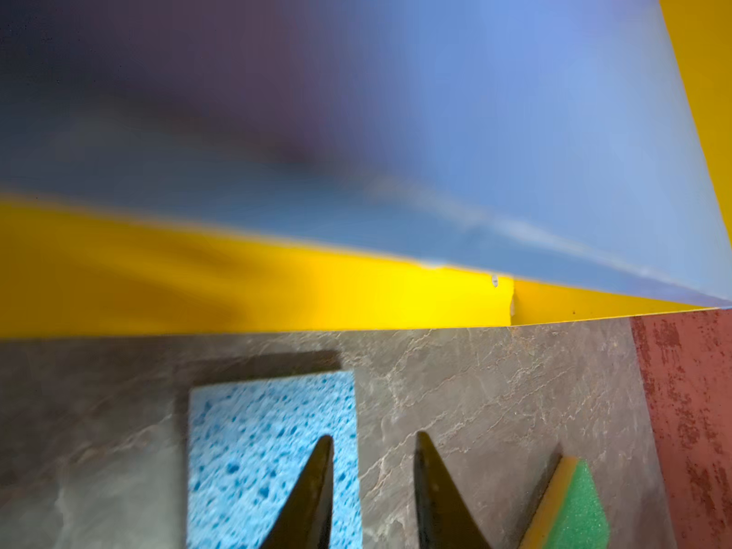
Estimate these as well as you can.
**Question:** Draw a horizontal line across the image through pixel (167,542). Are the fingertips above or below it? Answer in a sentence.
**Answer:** In the image, the fingertips are above pixel (167,542).

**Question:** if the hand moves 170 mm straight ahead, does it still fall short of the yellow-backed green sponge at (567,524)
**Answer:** no

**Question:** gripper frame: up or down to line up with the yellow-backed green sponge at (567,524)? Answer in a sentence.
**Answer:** To aim directly at the yellow-backed green sponge at (567,524), the end effector must shift, in its own frame, down.

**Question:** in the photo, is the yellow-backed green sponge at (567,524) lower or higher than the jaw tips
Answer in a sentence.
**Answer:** In the photo, the yellow-backed green sponge at (567,524) appears lower than the jaw tips.

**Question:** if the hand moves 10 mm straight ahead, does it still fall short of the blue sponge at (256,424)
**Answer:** yes

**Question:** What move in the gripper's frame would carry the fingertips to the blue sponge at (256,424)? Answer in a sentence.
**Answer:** In the end effector's own frame, reaching the blue sponge at (256,424) takes a move of 2.0 in left, 1.0 in down and 1.1 in forward.

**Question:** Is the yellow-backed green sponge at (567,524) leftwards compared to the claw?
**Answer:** no

